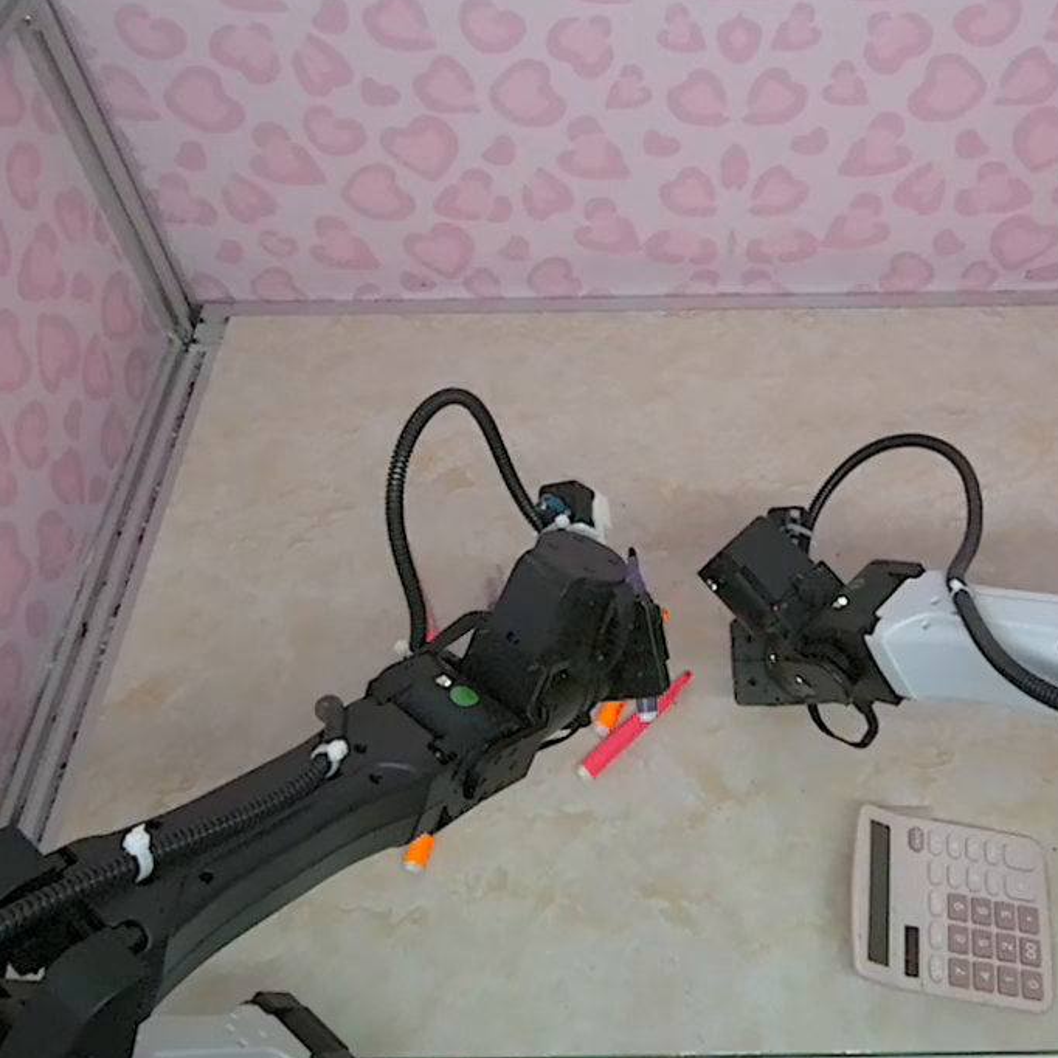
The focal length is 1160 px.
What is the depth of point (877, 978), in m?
0.789
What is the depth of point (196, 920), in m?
0.463
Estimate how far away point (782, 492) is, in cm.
108.3
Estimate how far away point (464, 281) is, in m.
1.249
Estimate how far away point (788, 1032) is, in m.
0.794
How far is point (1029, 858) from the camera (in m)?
0.854
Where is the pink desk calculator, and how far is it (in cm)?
(945, 906), 82.3 cm
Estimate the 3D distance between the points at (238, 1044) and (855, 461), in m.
0.535
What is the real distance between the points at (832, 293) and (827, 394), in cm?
14.6
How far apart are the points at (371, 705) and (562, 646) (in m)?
0.112
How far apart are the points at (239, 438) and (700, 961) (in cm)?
65.4
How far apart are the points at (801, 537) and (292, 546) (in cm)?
47.4
